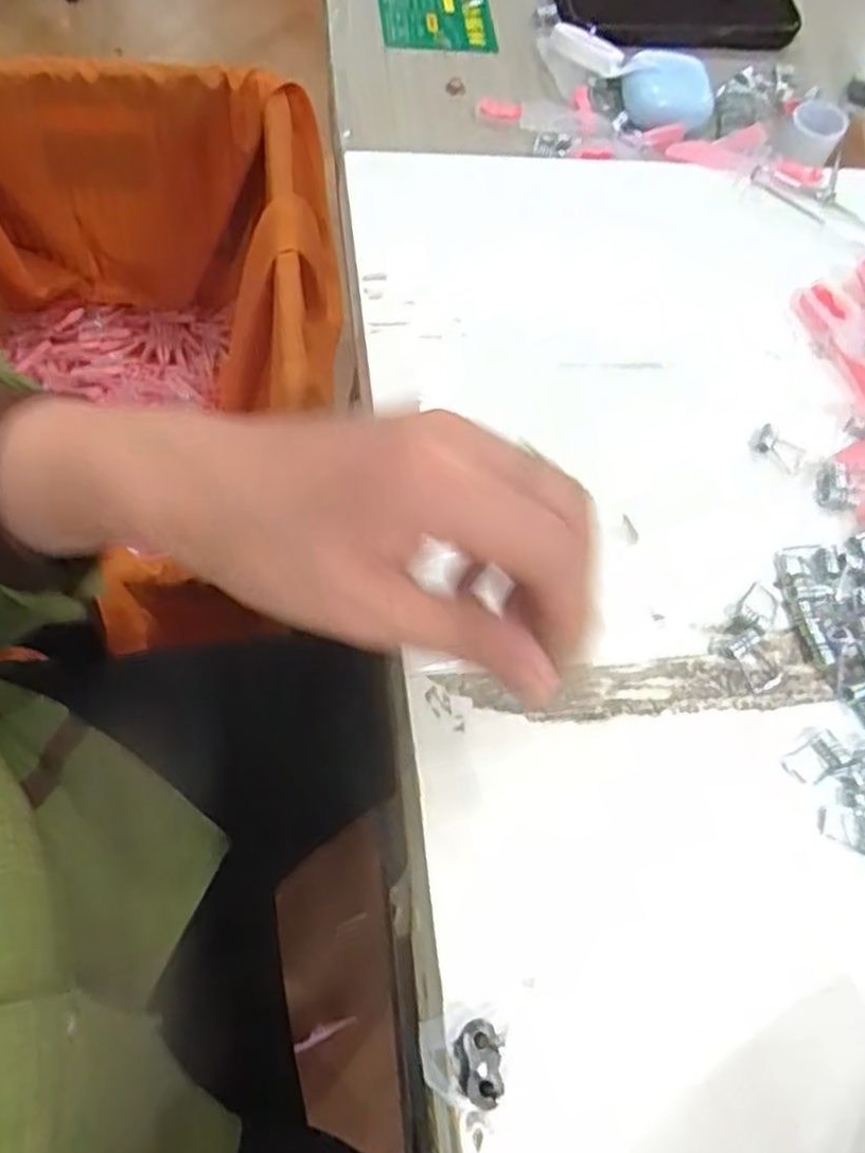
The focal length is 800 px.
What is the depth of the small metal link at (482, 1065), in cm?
24.8
